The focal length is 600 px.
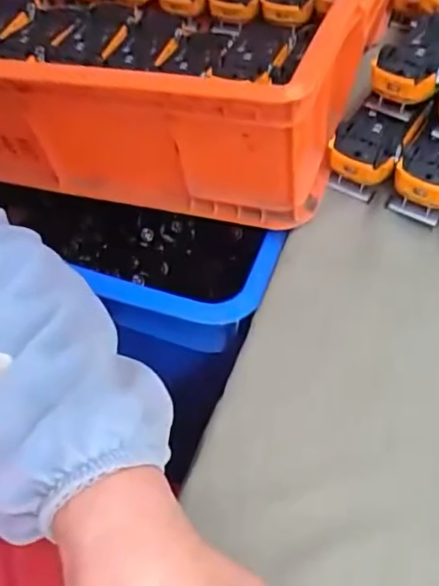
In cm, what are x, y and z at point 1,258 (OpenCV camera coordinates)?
(-11.4, -1.8, 32.5)

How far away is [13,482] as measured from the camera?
24.9cm

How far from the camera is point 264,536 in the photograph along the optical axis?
31.7 centimetres

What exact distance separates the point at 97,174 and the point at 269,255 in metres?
0.15

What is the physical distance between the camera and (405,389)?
378mm

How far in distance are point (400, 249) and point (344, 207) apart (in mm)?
58

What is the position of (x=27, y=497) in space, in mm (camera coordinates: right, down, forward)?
(-78, 84, 249)

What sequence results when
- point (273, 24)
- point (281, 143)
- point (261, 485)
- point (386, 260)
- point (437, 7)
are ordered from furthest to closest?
point (273, 24)
point (437, 7)
point (386, 260)
point (281, 143)
point (261, 485)

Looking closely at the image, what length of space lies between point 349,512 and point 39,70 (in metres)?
0.34

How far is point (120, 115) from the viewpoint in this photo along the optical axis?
42.2 centimetres

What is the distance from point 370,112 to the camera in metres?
0.48

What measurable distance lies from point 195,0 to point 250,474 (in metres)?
0.47

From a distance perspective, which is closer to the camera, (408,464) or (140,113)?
(408,464)

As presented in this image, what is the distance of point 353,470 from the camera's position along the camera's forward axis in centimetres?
34.4

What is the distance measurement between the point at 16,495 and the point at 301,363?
0.667ft

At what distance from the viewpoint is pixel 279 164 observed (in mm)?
412

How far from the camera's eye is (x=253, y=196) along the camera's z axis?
446 mm

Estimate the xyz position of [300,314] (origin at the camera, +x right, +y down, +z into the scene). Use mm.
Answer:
(58, 15, 415)

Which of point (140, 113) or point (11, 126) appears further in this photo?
point (11, 126)

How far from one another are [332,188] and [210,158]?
11.2cm

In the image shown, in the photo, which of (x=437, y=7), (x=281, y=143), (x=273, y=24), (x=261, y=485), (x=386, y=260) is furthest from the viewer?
(x=273, y=24)

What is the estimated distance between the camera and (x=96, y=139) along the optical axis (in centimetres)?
45.1

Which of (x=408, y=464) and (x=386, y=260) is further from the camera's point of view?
(x=386, y=260)
